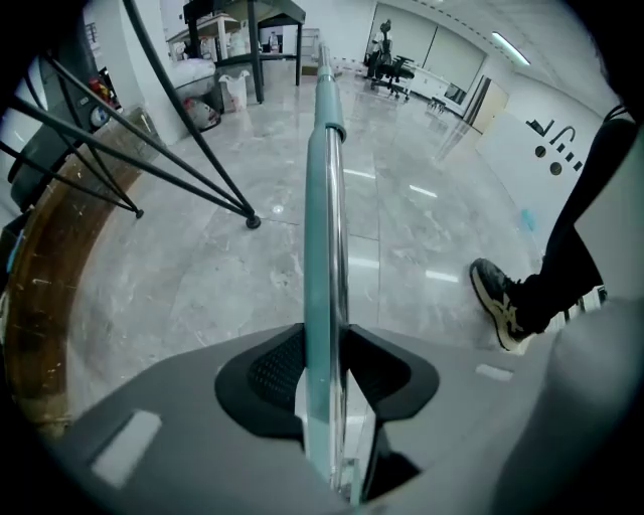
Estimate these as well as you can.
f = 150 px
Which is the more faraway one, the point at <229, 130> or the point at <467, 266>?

Comparing how far the point at <229, 130> and the point at <467, 266> are from the camera, the farther is the point at <229, 130>.

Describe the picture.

A wide-angle view shows a gripper around a teal and silver pole above a shiny gray tiled floor, with a person's leg, black stand legs, a table and office chairs around the room.

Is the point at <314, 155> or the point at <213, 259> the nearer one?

Between the point at <314, 155> and the point at <213, 259>, the one closer to the camera is the point at <314, 155>.

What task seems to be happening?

The gripper seems to be handling a long pole, possibly to clean the floor.

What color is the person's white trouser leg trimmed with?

The trouser leg is black, with no visible trim.

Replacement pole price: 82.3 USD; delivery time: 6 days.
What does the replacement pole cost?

The replacement pole costs 82.3 USD.

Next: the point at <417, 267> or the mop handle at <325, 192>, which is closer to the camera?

Of the point at <417, 267> and the mop handle at <325, 192>, the lower depth value goes to the mop handle at <325, 192>.

